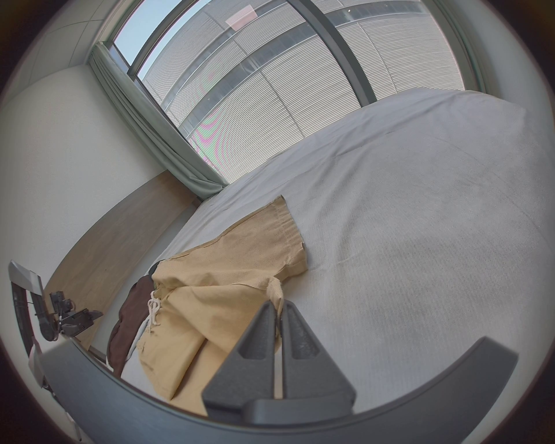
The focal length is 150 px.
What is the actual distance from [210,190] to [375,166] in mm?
1251

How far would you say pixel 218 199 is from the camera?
0.961m

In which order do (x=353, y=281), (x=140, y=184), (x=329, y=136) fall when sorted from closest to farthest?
(x=353, y=281), (x=329, y=136), (x=140, y=184)

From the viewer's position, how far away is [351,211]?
0.189m

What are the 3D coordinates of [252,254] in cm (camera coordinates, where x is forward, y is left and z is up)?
(24.1, 4.0, -5.2)

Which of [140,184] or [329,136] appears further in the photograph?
[140,184]

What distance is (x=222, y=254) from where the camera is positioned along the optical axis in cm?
30.9

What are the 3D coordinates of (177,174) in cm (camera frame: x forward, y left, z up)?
(109.7, 83.7, 41.3)

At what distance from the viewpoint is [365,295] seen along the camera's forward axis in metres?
0.107

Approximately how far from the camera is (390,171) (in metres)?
0.196

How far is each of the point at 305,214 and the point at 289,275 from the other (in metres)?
0.117

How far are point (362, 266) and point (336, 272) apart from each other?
1.04 inches

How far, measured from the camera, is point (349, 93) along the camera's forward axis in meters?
0.783

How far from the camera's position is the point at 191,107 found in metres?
0.979

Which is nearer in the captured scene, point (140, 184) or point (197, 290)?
point (197, 290)

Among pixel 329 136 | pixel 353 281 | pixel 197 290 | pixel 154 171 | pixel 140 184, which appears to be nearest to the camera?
pixel 353 281

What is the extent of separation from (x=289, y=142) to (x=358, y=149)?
876mm

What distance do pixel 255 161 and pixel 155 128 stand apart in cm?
90.1

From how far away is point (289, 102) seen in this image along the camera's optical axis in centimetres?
89.0

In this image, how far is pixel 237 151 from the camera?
1144 mm

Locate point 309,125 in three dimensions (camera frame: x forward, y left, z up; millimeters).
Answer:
(972, -244, 716)

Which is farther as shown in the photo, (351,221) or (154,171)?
(154,171)

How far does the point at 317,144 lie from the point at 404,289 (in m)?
0.615
